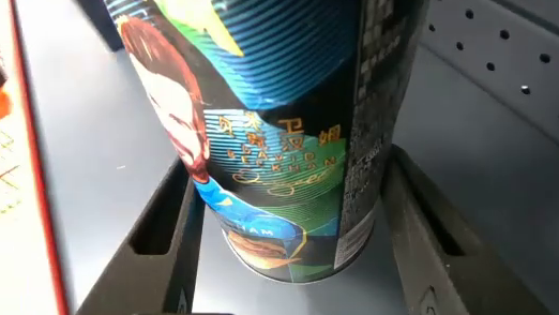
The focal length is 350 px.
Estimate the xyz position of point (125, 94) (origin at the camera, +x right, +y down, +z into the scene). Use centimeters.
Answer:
(-12.8, -5.2, 28.8)

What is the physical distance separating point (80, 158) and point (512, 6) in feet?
0.961

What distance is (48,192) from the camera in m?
0.248

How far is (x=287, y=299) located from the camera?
0.612 feet

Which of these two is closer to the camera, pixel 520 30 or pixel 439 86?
pixel 520 30

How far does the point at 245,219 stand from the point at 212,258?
116mm

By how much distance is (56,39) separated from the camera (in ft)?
1.142

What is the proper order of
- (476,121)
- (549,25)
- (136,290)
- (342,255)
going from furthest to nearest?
(476,121)
(549,25)
(342,255)
(136,290)

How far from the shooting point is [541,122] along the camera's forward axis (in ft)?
0.681

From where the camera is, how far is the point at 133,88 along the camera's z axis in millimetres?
290

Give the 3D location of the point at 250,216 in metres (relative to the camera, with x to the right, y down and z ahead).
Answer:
(-0.008, 0.017, 0.098)

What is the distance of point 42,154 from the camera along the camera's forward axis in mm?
269

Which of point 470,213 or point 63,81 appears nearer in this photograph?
point 470,213

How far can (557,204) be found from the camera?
189mm

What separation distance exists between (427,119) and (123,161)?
0.212 meters

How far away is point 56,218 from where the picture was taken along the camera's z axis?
23.5cm

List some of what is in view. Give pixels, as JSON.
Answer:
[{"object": "can", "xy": [271, 129]}]

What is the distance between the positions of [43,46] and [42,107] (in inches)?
3.52
